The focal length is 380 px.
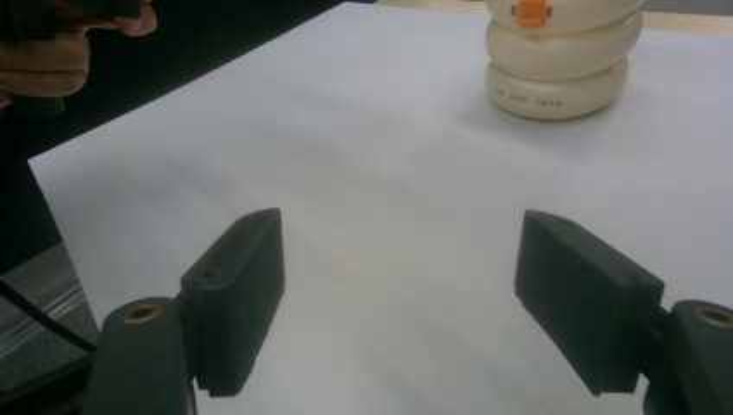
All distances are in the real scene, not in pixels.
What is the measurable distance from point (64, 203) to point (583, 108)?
0.443m

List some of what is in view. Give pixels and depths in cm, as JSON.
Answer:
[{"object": "holder", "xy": [560, 59], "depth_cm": 24.4}]

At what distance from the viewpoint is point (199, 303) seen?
0.066 metres

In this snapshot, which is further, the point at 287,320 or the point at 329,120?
the point at 329,120

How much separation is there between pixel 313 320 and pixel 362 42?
385 millimetres

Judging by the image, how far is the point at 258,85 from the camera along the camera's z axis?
443 mm

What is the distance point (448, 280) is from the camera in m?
0.202

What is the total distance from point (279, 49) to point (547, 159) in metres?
0.403

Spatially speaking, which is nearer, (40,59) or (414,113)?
(40,59)

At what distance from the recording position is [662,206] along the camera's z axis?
208mm

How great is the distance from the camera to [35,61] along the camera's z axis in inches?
7.98

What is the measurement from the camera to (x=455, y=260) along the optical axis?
0.211m

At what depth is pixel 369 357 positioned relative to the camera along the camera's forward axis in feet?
0.595

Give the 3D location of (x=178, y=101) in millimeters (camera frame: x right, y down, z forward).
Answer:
(-229, -133, 459)

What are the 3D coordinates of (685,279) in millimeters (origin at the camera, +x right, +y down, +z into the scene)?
(152, 33, 176)

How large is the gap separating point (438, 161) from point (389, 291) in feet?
0.373

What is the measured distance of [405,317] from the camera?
192 millimetres

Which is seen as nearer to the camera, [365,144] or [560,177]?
[560,177]
